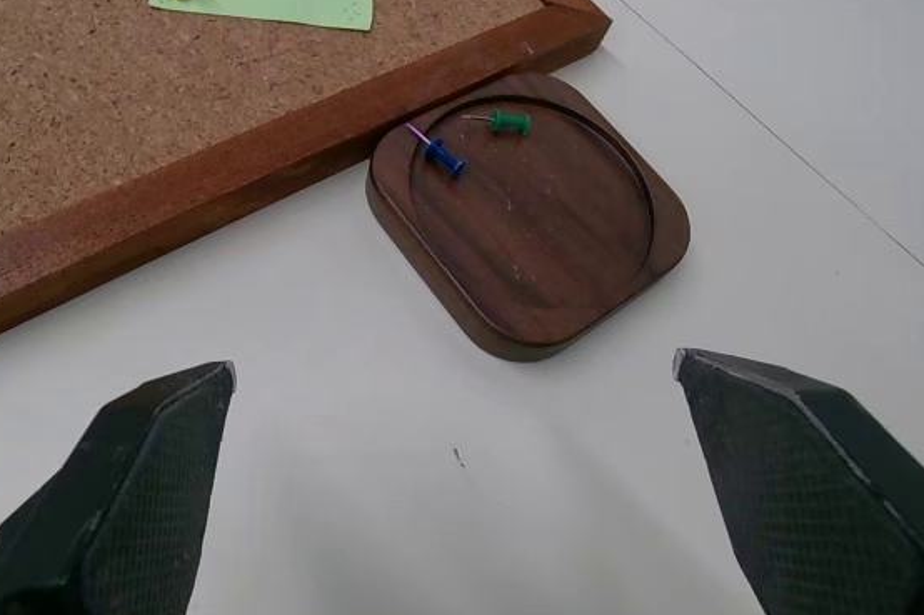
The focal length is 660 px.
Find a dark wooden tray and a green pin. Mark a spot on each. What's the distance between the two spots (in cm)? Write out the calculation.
Dark wooden tray: pixel (557, 225), depth ~ 21.0 cm
Green pin: pixel (501, 120), depth ~ 22.0 cm
Difference in the image plane ~ 4.0 cm
Depth difference = 22.0 - 21.0 = 1.0 cm
Distance = sqrt(difference in the image plane**2 + depth difference**2) = sqrt(4.0**2 + 1.0**2) = 4.1 cm
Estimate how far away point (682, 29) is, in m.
0.275
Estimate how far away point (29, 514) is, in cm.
6.2
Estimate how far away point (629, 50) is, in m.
0.263
